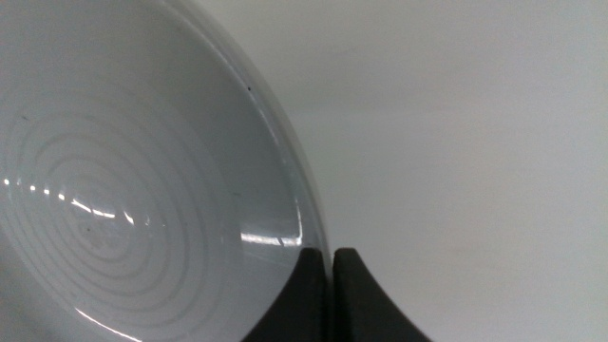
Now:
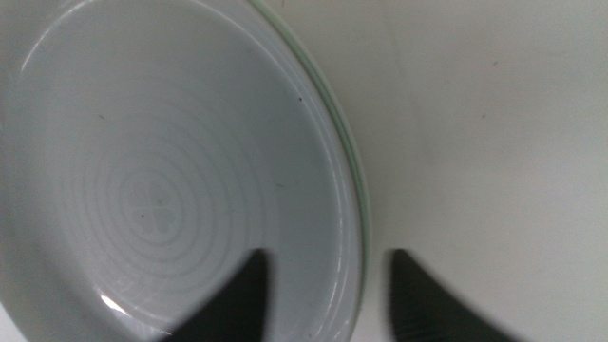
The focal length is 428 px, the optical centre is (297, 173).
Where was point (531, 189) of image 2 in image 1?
[320, 170]
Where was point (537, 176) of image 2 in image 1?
[321, 164]
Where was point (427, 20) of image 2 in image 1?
[264, 96]
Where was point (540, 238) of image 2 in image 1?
[329, 195]
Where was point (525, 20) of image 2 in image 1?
[304, 93]
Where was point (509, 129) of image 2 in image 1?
[306, 143]
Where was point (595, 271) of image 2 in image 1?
[355, 207]
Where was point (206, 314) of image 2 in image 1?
on the gripper
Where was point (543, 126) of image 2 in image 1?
[320, 140]
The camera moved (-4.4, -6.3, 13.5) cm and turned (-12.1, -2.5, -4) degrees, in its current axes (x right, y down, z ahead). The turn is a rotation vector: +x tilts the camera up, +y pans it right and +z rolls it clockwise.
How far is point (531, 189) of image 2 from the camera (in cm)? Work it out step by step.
In image 1: (320, 170)
Lens distortion: small
Corrected for the turn = (320, 170) rotated by (12.1, 2.5, 4) degrees = (343, 80)
Shift in x = 343 − 531 = -188 px
Pixels from centre = 343 − 297 = 46 px
Depth = (focal length × move right − pixels from centre × move ahead) / shift = (428 × (-4.4) − 46 × 13.5) / (-188) = (-1883.2 − 621) / (-188) = -2504.2 / (-188) = 13.3 cm
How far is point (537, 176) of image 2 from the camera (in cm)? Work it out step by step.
In image 1: (321, 164)
Lens distortion: small
Corrected for the turn = (321, 164) rotated by (12.1, 2.5, 4) degrees = (345, 74)
Shift in x = 345 − 537 = -192 px
Pixels from centre = 345 − 297 = 48 px
Depth = (focal length × move right − pixels from centre × move ahead) / shift = (428 × (-4.4) − 48 × 13.5) / (-192) = (-1883.2 − 648) / (-192) = -2531.2 / (-192) = 13.2 cm
